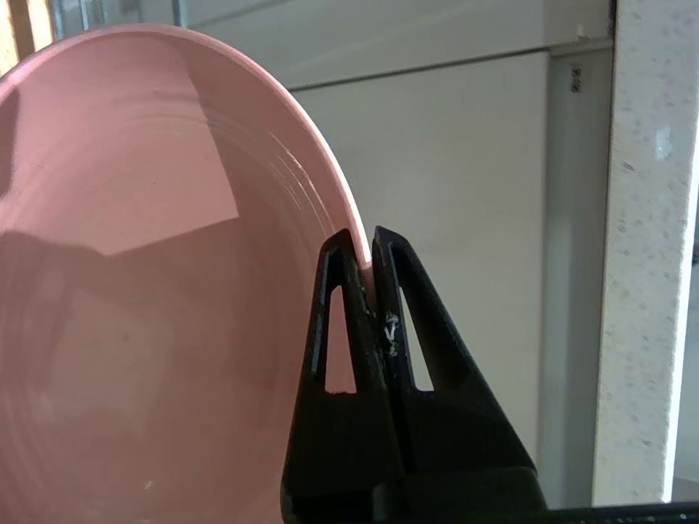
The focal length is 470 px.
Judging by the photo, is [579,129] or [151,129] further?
[579,129]

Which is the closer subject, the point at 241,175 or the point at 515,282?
the point at 241,175

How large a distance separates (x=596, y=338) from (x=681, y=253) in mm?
72

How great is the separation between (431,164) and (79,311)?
0.793ft

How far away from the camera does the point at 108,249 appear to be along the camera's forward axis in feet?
0.59

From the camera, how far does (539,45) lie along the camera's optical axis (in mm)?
286

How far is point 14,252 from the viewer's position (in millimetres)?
175

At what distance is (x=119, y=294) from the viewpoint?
0.18 metres

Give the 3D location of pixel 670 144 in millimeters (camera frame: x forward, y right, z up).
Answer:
(250, 167, 61)

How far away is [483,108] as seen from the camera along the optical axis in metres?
0.31

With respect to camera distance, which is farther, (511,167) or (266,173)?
(511,167)

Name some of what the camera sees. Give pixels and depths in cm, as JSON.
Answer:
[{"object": "pale-pink plate", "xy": [111, 290], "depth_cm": 18.1}]

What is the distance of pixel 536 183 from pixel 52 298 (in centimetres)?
27.2

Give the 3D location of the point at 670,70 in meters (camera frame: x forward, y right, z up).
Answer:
(0.244, 0.163, 0.097)

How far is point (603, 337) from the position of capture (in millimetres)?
284

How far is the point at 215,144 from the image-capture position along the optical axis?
15.9cm

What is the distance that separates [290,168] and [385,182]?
0.22 metres

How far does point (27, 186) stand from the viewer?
17.1cm
